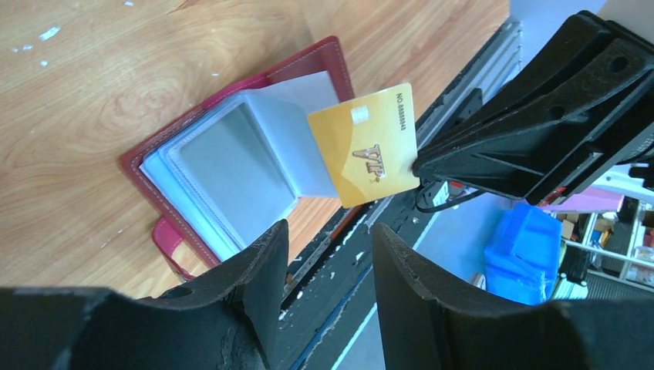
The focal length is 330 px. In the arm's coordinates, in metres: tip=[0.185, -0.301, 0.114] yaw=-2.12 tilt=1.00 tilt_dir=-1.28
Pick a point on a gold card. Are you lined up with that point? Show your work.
Gold card: at (364, 129)
Spot straight below the gripper: (224, 192)
Error right in the picture ≈ 0.038 m
Error up in the picture ≈ 0.041 m
Picture right, in the arm's axes = (cos(yaw), sin(yaw)) = (cos(-2.12), sin(-2.12)) = (-0.522, -0.853)
Picture up, in the arm's axes = (-sin(yaw), cos(yaw)) = (0.853, -0.522)
Move = error right × picture right + error up × picture up = 0.038 × (-0.522, -0.853) + 0.041 × (0.853, -0.522) = (0.015, -0.054) m
Goal = tip + move = (0.185, -0.301) + (0.015, -0.054) = (0.200, -0.355) m
Length of the move = √(0.015² + (-0.054)²) = 0.056 m
Lined up (within 0.02 m)? 0.056 ≥ 0.02, so no
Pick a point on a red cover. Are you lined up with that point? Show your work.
Red cover: at (318, 58)
Spot straight below the gripper: (224, 192)
Error right in the picture ≈ 0.061 m
Error up in the picture ≈ 0.086 m
Picture right, in the arm's axes = (cos(yaw), sin(yaw)) = (cos(-2.12), sin(-2.12)) = (-0.522, -0.853)
Picture up, in the arm's axes = (-sin(yaw), cos(yaw)) = (0.853, -0.522)
Move = error right × picture right + error up × picture up = 0.061 × (-0.522, -0.853) + 0.086 × (0.853, -0.522) = (0.042, -0.097) m
Goal = tip + move = (0.185, -0.301) + (0.042, -0.097) = (0.227, -0.398) m
Length of the move = √(0.042² + (-0.097)²) = 0.106 m
Lined up (within 0.02 m)? 0.106 ≥ 0.02, so no
